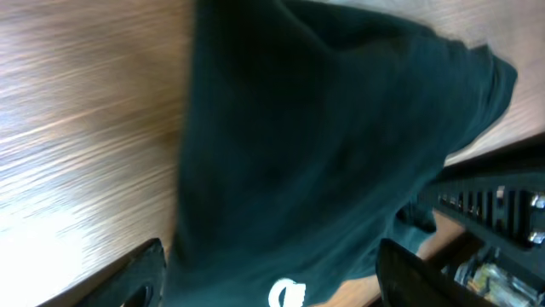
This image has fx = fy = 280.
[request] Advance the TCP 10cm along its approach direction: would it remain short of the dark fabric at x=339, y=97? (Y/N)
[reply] N
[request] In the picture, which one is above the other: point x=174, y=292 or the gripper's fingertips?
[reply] The gripper's fingertips appear above point x=174, y=292 in the picture.
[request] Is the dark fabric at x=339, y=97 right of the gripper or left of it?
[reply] To center on the dark fabric at x=339, y=97, the arm must translate right.
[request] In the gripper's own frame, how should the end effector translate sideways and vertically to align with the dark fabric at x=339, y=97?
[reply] In gripper coordinates, pointing the fingers straight at the dark fabric at x=339, y=97 calls for a shift of 3.5cm right and 3.5cm up.
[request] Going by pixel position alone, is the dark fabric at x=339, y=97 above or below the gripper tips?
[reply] In the 2D image, the dark fabric at x=339, y=97 is above the gripper tips.
